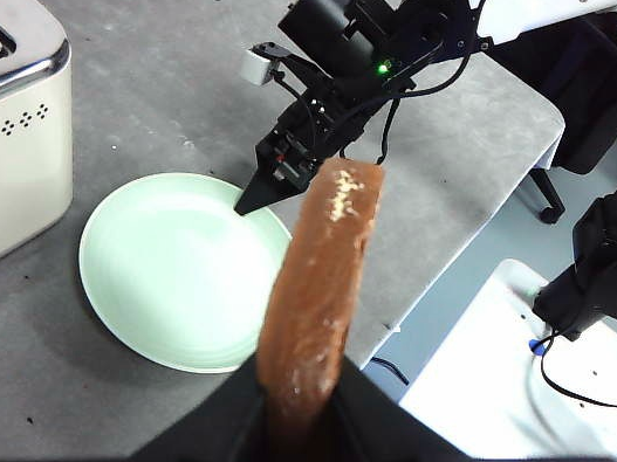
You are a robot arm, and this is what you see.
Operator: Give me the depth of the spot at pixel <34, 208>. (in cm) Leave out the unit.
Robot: 41.8
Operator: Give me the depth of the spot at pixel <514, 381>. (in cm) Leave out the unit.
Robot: 52.6
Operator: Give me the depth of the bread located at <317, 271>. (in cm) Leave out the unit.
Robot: 9.8
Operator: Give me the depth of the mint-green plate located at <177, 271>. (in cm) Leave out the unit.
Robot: 48.0
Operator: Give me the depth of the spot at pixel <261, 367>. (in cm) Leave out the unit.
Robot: 9.8
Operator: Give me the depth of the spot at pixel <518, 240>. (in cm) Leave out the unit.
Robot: 187.1
